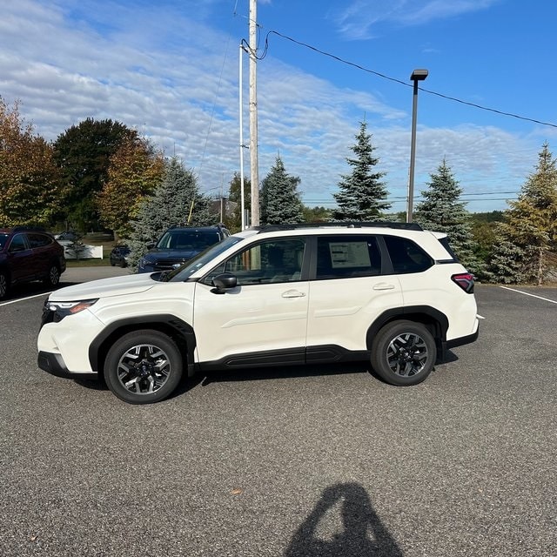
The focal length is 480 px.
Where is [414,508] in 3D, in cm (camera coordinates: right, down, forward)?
(84, 142, 293)

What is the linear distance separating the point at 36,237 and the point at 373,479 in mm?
12527

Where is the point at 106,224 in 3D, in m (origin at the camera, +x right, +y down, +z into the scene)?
(-17.70, -5.60, 49.00)

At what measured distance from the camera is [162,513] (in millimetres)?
2893

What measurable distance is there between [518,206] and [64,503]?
1807 cm

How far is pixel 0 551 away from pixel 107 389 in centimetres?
254

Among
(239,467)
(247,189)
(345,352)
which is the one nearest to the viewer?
(239,467)

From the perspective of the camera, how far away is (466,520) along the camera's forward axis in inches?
111

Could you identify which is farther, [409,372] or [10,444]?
[409,372]

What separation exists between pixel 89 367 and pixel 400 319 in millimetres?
3238

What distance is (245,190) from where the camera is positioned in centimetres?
3828

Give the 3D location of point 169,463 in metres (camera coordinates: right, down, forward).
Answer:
(-0.80, 1.36, 3.50)

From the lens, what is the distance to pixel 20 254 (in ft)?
39.5

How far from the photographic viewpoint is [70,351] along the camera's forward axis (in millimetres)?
4504

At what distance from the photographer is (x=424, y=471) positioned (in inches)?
133

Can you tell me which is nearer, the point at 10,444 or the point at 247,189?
the point at 10,444

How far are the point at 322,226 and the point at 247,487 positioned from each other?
299 centimetres

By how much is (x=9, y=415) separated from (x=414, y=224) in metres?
4.66

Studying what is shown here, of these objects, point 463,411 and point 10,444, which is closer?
point 10,444

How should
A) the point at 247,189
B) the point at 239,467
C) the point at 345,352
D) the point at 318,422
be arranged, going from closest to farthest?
the point at 239,467, the point at 318,422, the point at 345,352, the point at 247,189

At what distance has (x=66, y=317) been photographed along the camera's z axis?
4566 millimetres

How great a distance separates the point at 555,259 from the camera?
17000 millimetres

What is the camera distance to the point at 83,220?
57844 mm
